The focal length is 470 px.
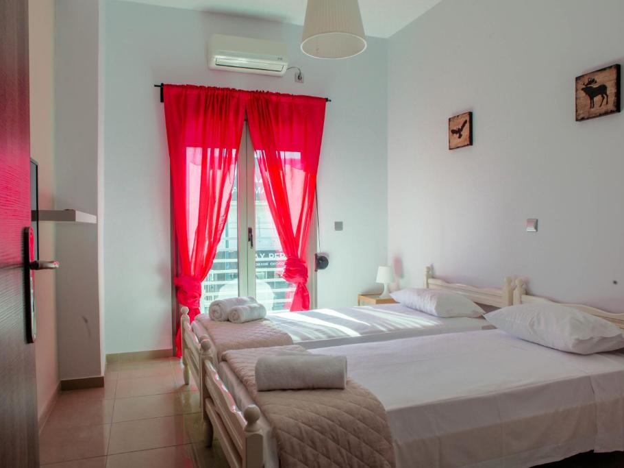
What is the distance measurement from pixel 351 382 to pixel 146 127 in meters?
3.33

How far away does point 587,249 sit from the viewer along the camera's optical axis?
288 cm

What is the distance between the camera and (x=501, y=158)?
11.7 feet

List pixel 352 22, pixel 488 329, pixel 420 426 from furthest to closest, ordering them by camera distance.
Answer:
pixel 488 329, pixel 352 22, pixel 420 426

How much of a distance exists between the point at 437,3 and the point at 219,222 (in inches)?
113

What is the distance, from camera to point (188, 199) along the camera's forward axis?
14.5ft

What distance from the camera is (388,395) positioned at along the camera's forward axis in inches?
76.0

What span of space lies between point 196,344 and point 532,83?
115 inches

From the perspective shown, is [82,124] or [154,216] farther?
[154,216]

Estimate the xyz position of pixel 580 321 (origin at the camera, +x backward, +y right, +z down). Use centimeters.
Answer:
(-250, 145, 47)

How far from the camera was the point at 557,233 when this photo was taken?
3.08 meters

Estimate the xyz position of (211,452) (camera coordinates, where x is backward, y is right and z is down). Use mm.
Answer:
(-2557, -548, 1198)

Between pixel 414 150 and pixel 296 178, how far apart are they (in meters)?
1.23

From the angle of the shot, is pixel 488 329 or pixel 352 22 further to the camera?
pixel 488 329

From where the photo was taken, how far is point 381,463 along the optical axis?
5.53ft

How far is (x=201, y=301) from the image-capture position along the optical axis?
459cm

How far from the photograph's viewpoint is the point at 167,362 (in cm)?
428

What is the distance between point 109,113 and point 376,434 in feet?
12.3

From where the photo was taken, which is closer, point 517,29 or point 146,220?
point 517,29

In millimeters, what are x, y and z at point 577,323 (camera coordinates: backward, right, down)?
(-2483, 1420, 479)

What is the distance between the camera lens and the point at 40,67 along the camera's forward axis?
295cm

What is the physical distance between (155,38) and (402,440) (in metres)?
4.10

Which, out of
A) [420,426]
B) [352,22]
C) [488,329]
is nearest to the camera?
[420,426]
